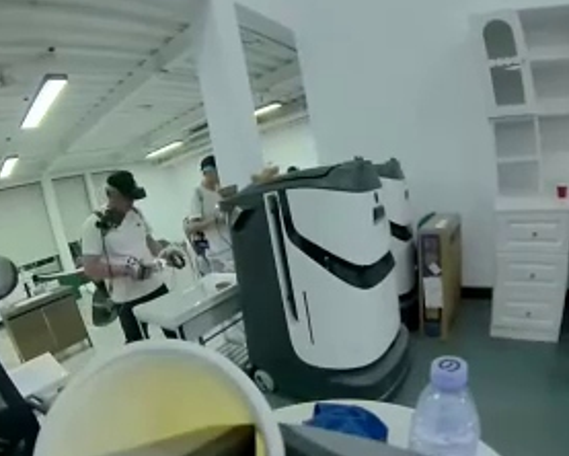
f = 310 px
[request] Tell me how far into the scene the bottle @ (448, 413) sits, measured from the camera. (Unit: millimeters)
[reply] I'd say 220 mm.
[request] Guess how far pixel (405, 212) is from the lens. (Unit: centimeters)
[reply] Approximately 185.9 cm.
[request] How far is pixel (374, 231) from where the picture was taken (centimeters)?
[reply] Maybe 122.0 cm.
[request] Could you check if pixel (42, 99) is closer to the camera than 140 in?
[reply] yes
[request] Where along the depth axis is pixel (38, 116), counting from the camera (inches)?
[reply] Looks like 95.5 in.
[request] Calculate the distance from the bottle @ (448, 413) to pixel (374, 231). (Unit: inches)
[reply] About 40.7 in.
